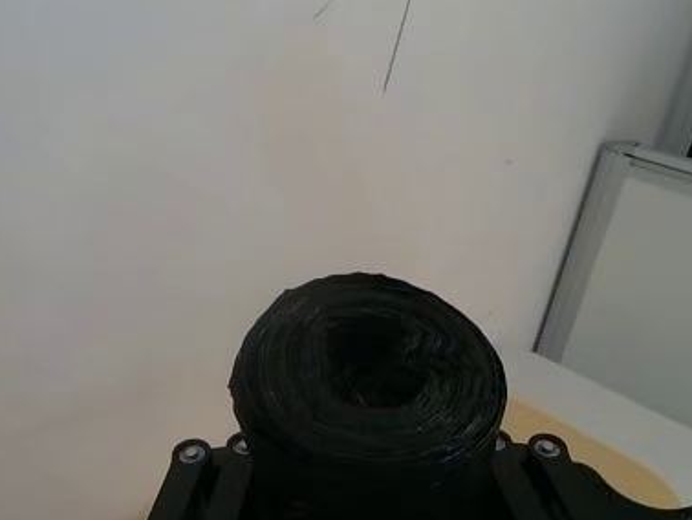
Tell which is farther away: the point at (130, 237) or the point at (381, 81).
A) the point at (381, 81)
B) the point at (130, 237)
A
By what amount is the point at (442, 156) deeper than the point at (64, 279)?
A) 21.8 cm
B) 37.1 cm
A
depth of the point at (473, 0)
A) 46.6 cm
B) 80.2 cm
A
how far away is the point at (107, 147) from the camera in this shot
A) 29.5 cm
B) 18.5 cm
A
